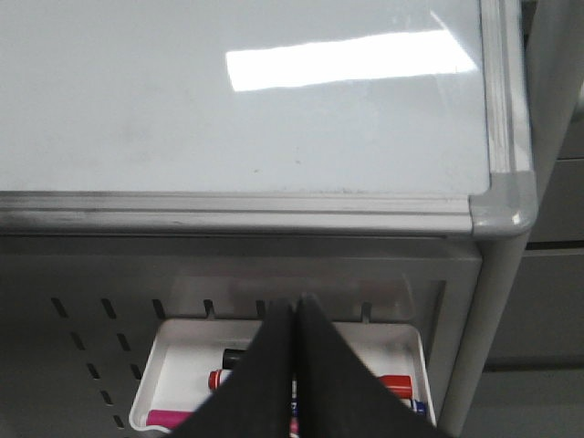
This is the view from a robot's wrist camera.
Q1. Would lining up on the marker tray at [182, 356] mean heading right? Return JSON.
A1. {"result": false}

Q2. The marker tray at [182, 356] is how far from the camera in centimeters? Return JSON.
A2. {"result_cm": 34.5}

